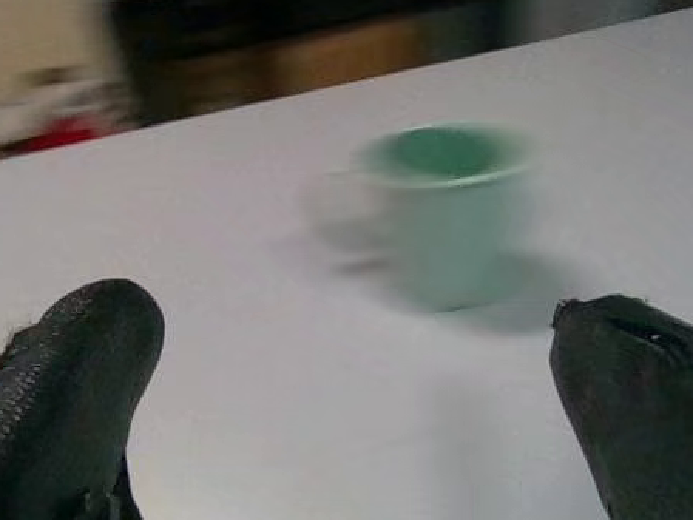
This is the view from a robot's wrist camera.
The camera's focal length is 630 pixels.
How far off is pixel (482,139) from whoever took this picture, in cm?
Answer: 37.4
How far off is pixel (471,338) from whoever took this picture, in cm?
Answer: 33.8
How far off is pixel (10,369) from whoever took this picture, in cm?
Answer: 6.8
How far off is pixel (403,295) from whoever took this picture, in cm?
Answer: 37.3
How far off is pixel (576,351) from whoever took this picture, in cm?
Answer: 9.9
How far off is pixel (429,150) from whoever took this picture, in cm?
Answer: 38.0
